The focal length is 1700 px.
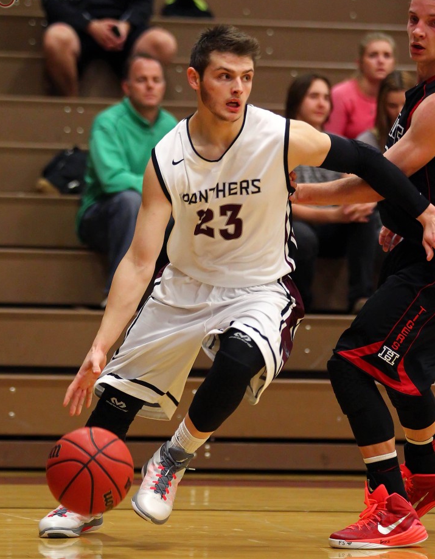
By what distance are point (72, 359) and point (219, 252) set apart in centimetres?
370

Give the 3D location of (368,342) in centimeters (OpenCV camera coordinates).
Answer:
(57, 24, 646)

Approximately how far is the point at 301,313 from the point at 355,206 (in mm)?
3182

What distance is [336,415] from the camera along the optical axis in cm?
1006

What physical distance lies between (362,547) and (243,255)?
126 cm

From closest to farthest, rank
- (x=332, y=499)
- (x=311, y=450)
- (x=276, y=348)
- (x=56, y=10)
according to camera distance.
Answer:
1. (x=276, y=348)
2. (x=332, y=499)
3. (x=311, y=450)
4. (x=56, y=10)

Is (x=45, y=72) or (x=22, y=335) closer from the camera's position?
(x=22, y=335)

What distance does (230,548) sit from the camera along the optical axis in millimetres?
6162

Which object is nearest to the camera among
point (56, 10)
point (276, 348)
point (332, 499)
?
point (276, 348)

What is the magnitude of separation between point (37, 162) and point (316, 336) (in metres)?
2.97

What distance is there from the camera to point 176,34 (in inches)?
563

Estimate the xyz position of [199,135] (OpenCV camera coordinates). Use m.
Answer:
(-0.07, -0.58, 6.82)

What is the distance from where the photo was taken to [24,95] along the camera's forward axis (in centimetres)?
1388

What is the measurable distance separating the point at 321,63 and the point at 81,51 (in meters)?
2.14

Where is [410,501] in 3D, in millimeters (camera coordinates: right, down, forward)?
(806, 925, 7083)

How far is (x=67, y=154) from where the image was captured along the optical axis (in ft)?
39.2

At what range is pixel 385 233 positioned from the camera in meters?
7.27

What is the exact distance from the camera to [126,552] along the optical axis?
603 cm

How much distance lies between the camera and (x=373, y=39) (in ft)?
39.5

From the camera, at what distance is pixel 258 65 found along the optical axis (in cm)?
1377

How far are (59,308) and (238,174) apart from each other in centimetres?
482

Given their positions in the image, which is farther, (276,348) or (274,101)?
(274,101)

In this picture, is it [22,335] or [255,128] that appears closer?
[255,128]
